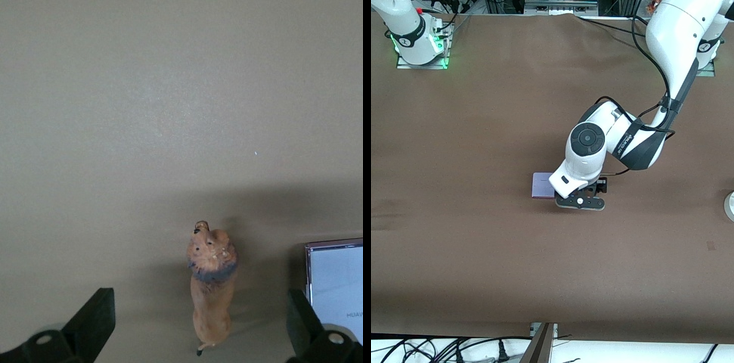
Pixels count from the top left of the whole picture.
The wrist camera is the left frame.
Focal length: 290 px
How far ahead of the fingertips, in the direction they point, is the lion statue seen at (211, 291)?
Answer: About 2.7 cm along the axis.
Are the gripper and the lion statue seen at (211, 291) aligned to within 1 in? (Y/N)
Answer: Y
